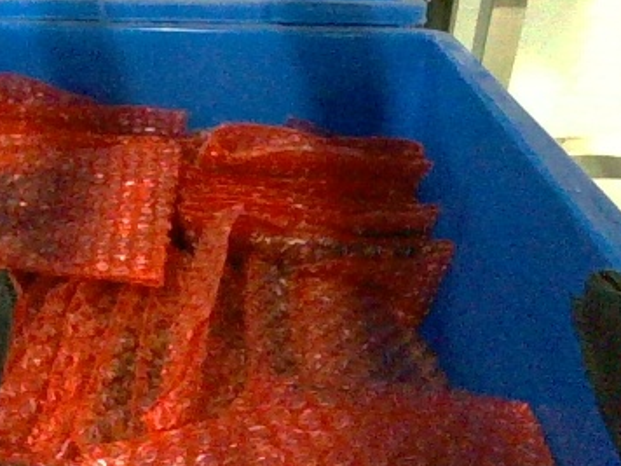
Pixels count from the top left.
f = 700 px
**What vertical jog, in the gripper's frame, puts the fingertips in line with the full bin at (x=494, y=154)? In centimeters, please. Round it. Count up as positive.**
-10

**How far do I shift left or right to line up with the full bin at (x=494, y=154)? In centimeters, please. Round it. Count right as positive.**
12

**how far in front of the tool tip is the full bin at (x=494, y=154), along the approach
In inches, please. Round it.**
8

